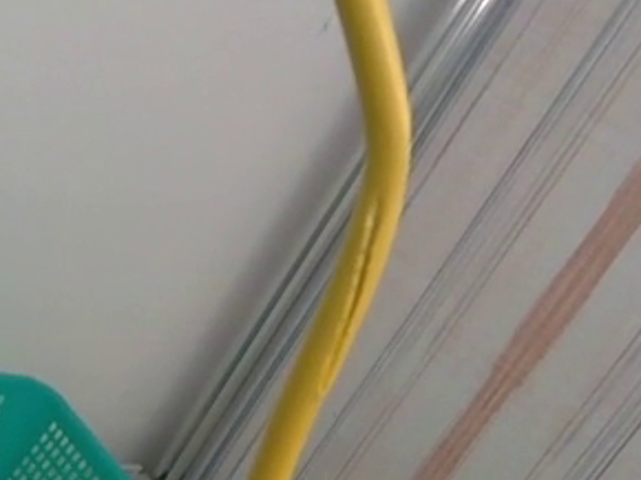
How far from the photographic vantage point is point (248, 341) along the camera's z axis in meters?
0.999

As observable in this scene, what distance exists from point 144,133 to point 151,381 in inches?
13.01

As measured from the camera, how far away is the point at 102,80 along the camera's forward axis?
29.36 inches

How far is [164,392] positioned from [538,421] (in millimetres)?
444

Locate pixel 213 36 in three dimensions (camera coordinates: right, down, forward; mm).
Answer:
(-101, -187, 808)

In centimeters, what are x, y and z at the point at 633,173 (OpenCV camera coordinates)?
(28.0, -5.8, 83.0)

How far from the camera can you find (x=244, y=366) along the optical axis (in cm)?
99.7

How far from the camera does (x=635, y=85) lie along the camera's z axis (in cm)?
84.8

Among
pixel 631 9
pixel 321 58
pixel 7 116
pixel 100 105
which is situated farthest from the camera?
pixel 321 58

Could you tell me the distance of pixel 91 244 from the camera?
826 mm

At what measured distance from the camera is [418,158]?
3.112 feet

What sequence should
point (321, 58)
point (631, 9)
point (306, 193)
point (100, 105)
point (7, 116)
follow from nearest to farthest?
point (7, 116) → point (100, 105) → point (631, 9) → point (321, 58) → point (306, 193)

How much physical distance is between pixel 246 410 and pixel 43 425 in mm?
282

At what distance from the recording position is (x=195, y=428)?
101.7 cm

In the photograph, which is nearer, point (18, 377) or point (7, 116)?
point (7, 116)

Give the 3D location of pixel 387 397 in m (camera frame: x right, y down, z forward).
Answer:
(0.068, 0.164, 0.906)

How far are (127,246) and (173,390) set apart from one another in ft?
0.831

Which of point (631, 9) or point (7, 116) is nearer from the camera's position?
point (7, 116)

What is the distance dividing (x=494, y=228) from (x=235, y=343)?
32.6 cm

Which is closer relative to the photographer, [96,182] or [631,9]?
[96,182]

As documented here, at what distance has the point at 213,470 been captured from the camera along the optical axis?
999mm

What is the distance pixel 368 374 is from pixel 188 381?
0.805ft

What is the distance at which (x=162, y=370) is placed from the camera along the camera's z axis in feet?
3.300
